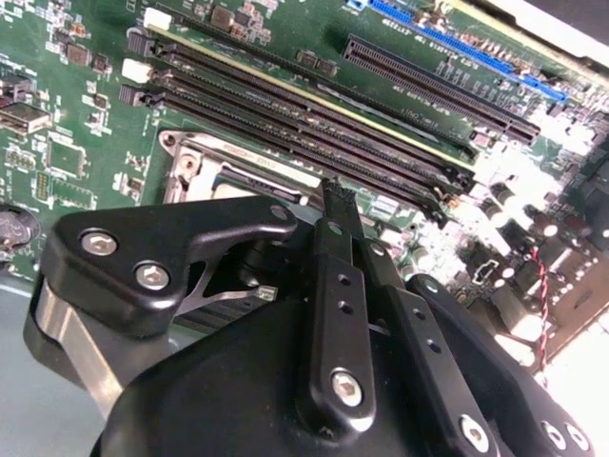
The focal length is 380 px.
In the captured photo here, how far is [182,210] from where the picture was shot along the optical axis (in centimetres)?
9.4

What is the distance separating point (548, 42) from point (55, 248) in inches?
4.67

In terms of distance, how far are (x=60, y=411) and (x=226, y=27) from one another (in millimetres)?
189

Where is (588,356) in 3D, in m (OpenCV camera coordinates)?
(0.133, 0.061, 0.174)

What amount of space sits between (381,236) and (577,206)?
0.10 m

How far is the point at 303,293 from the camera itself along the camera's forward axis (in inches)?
3.79

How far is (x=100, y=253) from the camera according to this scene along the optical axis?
71 mm

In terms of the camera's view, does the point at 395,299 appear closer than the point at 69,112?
Yes

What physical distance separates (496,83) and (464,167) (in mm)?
37

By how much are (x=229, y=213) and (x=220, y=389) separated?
0.05 metres

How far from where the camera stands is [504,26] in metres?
0.09

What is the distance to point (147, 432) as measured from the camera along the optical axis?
0.165 feet

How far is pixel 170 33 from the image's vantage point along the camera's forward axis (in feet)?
0.45

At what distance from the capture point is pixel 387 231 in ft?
0.61

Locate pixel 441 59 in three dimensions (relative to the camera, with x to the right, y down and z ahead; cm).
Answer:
(5.6, -6.8, 15.3)

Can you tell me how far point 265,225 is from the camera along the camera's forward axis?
0.11m

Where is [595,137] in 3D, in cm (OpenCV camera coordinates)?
(13.1, -4.0, 16.7)

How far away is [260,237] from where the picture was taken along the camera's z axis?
0.10m

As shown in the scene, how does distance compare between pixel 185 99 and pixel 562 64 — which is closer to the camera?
pixel 562 64

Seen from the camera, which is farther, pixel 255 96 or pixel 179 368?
pixel 255 96

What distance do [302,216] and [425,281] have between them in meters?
0.04

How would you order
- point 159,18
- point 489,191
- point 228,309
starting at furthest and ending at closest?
point 228,309 > point 489,191 > point 159,18

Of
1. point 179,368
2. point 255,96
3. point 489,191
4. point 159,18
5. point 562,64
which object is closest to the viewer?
point 179,368
